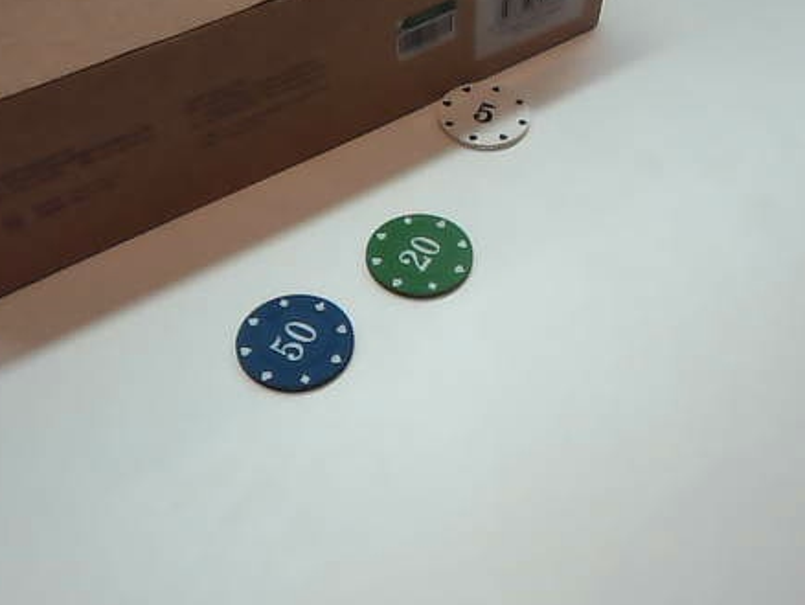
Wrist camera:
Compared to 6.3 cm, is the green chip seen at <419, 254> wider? no
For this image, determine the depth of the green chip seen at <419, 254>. roughly 29.7 cm
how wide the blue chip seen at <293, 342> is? roughly 3.8 cm
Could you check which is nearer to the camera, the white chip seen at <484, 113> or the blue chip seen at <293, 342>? the blue chip
